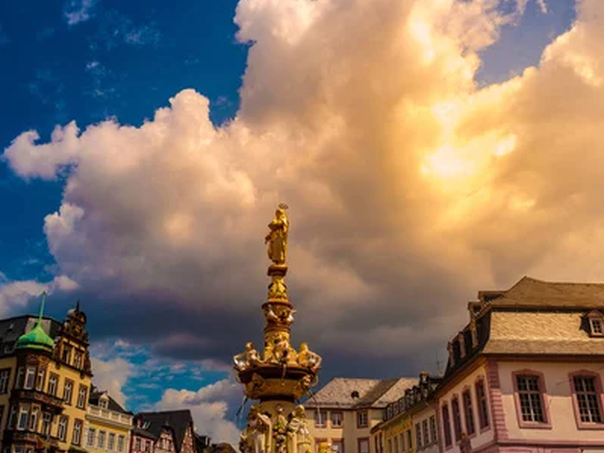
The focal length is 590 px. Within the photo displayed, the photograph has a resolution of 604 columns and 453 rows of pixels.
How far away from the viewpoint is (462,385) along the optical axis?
34.9 metres

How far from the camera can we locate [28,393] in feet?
148

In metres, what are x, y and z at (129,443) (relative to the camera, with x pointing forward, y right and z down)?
(59.01, -17.59, 22.05)

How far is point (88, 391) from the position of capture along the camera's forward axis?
53411 mm

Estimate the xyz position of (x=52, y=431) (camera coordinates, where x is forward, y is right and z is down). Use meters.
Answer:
(47.24, -20.52, 16.79)

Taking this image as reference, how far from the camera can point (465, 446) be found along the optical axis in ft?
111

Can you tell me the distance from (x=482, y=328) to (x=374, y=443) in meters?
32.8

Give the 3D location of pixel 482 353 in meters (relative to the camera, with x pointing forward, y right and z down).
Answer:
(30.65, 9.11, 6.48)

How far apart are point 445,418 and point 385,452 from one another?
2018cm

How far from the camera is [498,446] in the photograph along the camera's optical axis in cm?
2911

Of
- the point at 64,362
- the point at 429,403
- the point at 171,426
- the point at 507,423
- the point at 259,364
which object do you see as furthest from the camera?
the point at 171,426

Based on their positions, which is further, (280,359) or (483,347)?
(483,347)

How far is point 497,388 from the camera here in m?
30.1

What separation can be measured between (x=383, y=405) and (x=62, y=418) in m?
35.0

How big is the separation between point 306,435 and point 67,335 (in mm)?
44005

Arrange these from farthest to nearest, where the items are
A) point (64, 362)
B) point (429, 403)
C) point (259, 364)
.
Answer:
1. point (64, 362)
2. point (429, 403)
3. point (259, 364)

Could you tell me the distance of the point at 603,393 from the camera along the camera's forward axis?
30.2 meters

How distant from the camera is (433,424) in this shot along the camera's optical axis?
43122mm

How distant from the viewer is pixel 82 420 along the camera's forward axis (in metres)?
51.8

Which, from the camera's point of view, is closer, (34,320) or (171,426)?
(34,320)

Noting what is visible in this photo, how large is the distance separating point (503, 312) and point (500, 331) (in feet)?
4.31

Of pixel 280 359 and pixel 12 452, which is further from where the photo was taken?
pixel 12 452

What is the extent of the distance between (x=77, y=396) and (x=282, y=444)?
44.8m
